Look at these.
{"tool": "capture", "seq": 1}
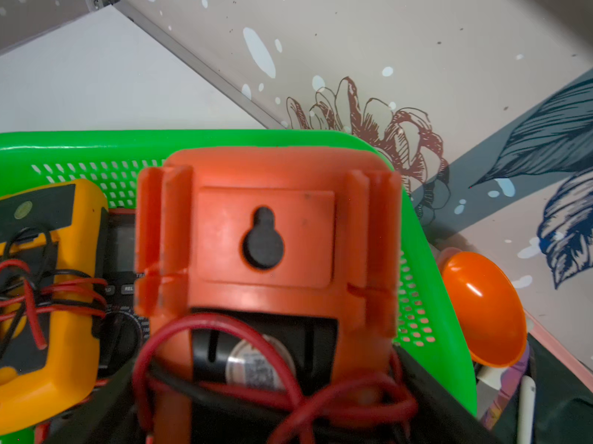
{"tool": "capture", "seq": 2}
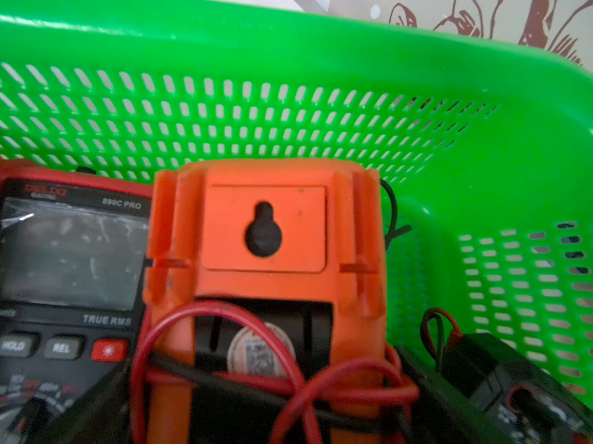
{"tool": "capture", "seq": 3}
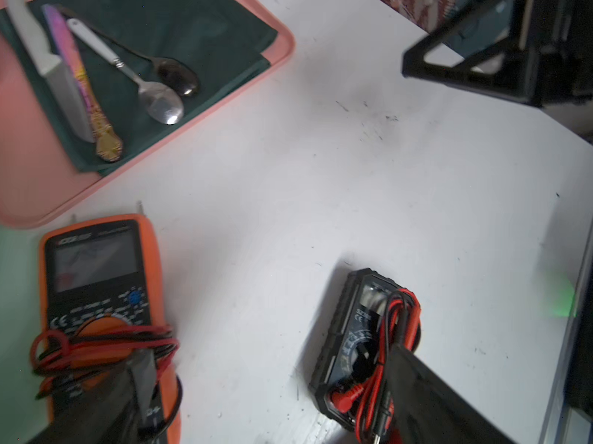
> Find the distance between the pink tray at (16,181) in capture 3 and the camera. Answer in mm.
209
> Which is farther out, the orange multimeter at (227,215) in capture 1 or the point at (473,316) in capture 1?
point at (473,316) in capture 1
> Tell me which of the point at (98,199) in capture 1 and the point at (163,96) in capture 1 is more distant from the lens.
point at (163,96) in capture 1
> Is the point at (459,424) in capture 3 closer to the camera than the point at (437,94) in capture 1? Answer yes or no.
yes
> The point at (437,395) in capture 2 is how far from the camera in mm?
75
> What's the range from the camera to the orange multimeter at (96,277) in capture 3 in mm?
173
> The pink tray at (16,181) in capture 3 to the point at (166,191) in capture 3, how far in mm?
136
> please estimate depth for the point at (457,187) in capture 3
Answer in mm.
333
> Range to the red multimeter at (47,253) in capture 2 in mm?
89
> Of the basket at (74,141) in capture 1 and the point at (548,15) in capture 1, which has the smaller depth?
basket at (74,141) in capture 1
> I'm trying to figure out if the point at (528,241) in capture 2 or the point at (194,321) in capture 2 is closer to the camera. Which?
point at (194,321) in capture 2
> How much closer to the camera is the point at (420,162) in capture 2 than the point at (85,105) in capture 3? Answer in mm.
68
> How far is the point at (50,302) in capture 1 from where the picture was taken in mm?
125
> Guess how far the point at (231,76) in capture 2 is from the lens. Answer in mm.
98
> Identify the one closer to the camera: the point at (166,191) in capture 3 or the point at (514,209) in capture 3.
point at (166,191) in capture 3
